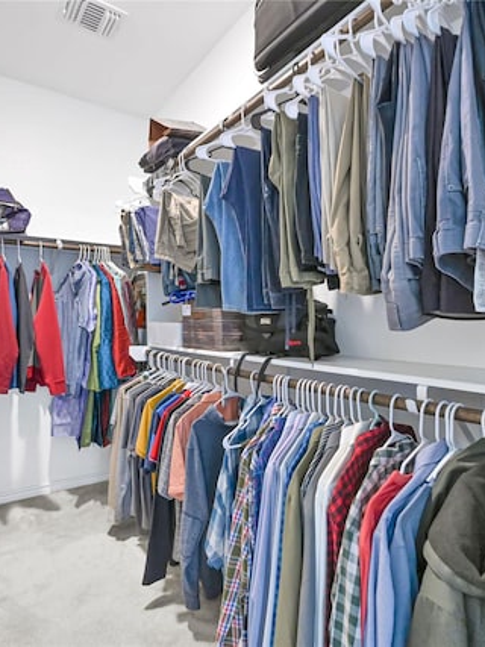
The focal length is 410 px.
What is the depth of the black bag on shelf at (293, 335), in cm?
160.0
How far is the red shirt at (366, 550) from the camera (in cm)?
85.3
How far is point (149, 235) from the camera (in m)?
2.234
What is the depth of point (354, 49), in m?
1.083
